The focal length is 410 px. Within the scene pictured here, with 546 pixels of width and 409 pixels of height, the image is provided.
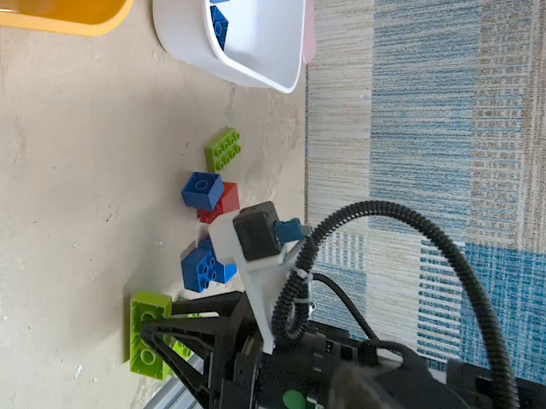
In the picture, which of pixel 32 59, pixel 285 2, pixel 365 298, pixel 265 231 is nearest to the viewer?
pixel 32 59

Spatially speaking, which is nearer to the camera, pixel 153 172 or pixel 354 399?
pixel 354 399

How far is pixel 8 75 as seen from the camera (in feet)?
0.669

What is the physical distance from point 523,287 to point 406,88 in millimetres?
332

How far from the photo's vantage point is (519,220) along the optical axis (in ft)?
2.468

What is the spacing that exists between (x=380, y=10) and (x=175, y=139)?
0.521 metres

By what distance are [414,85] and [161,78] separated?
1.722ft

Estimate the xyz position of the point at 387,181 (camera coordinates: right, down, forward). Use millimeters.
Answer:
(187, -43, 804)

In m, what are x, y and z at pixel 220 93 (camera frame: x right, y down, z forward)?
(-0.062, -0.121, 0.462)

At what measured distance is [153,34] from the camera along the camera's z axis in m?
0.335

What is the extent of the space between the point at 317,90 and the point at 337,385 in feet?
2.437

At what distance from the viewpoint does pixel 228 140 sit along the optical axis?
462mm

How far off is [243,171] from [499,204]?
0.432 metres

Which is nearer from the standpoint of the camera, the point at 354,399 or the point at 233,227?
the point at 354,399

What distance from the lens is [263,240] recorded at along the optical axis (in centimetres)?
29.1

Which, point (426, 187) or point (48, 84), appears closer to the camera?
point (48, 84)

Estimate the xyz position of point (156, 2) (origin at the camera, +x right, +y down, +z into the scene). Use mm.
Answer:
(-99, -164, 324)

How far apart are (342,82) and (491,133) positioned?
0.231 m

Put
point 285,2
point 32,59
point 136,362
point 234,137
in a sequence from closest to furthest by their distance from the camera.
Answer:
1. point 32,59
2. point 136,362
3. point 234,137
4. point 285,2

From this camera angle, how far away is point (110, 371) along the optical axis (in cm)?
32.2

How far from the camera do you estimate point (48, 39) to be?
0.230m

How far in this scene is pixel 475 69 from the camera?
2.381 feet

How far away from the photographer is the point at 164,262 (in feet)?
1.254
